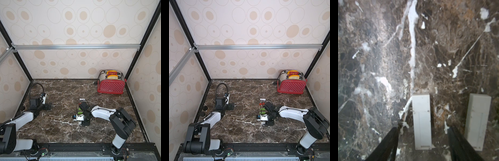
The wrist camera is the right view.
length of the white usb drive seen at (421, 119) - 6 cm
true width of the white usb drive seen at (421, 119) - 2 cm
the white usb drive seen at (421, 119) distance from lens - 9 cm
